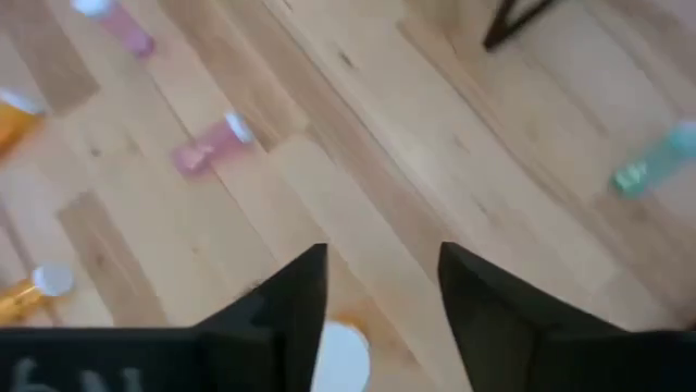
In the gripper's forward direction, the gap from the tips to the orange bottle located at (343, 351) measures 0.066 meters.
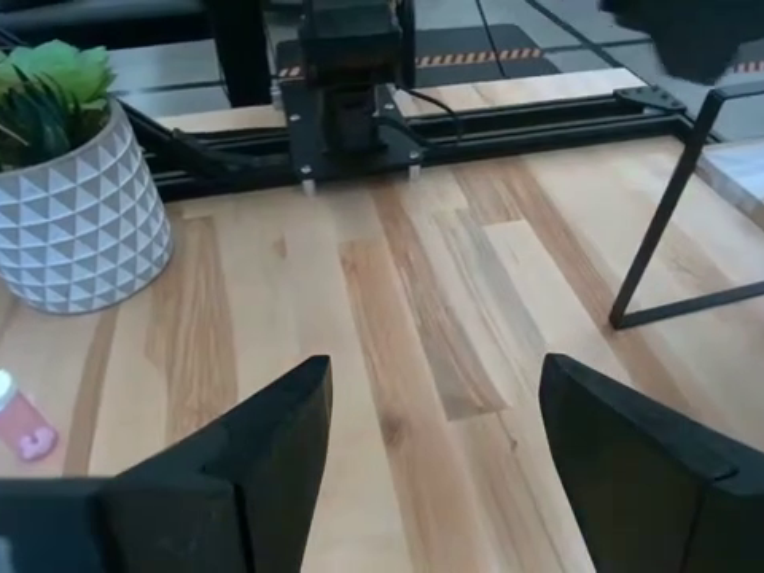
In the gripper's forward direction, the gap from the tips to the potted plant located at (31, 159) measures 0.232 meters.
